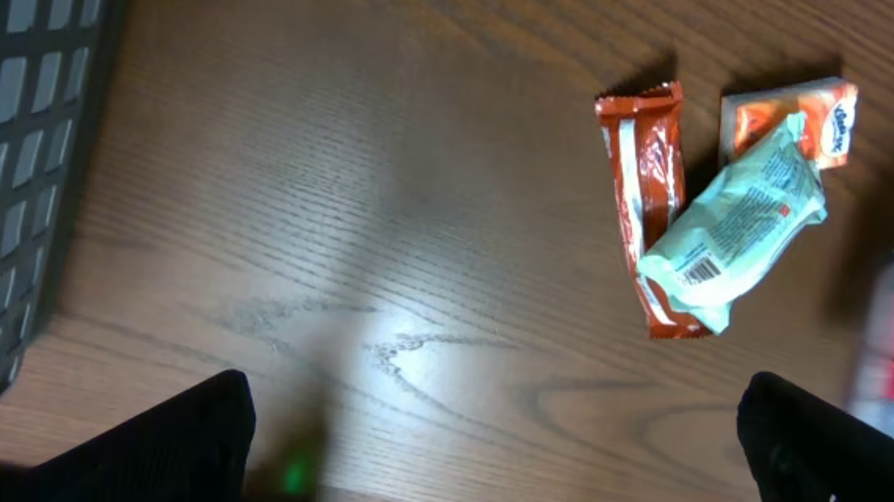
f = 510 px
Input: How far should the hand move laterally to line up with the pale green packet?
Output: 12.8 cm to the right
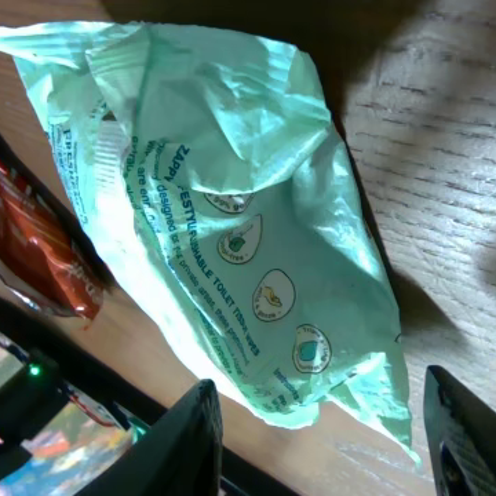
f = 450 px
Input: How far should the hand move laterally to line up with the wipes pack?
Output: 1.9 cm to the left
